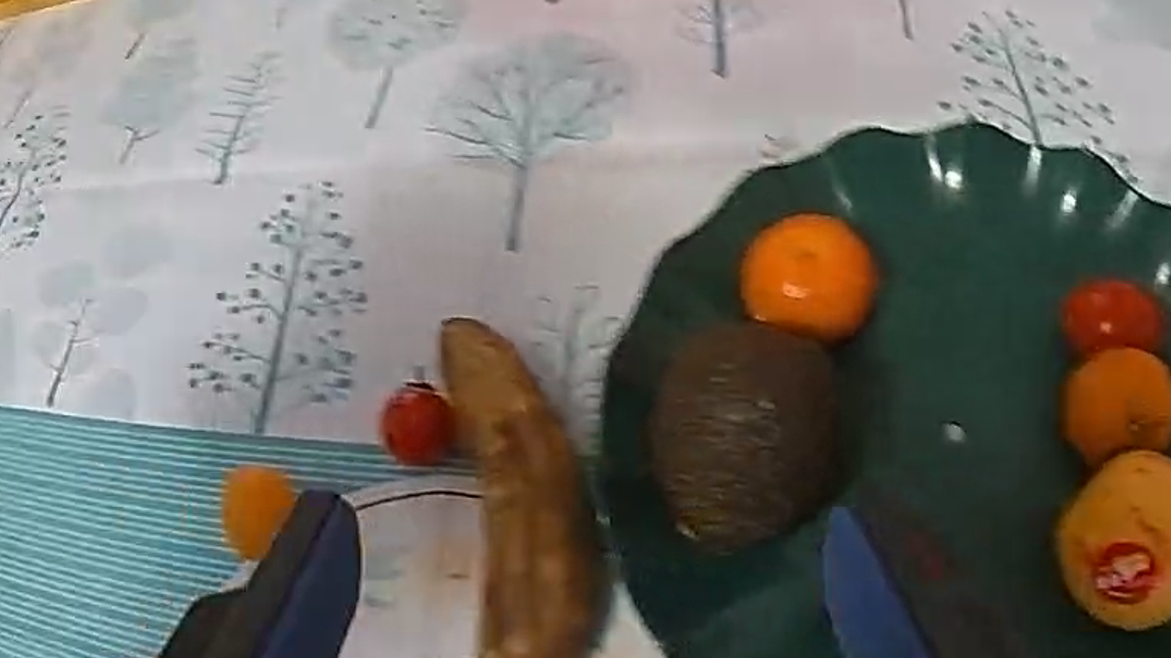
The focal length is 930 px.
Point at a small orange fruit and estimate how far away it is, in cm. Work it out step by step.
Location: (803, 269)
Edge pixels: (745, 252), (873, 294)
Apparent size = √((873 - 745)² + (294 - 252)²) = 135 px
Physical size ≈ 4.6 cm
Distance from the camera = focal length × physical size / apparent size = 930 × 4.6 / 135 = 31.7 cm
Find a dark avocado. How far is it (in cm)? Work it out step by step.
Location: (744, 400)
Edge pixels: (743, 322), (743, 545)
Apparent size = 545 - 322 = 223 px
Physical size ≈ 6.7 cm
Distance from the camera = focal length × physical size / apparent size = 930 × 6.7 / 223 = 27.9 cm
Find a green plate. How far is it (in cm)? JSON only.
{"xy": [982, 228], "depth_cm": 33.1}
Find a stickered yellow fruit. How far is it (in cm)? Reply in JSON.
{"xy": [1142, 532], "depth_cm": 21.8}
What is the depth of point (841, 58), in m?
0.41
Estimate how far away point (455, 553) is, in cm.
31.7
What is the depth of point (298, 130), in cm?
45.4
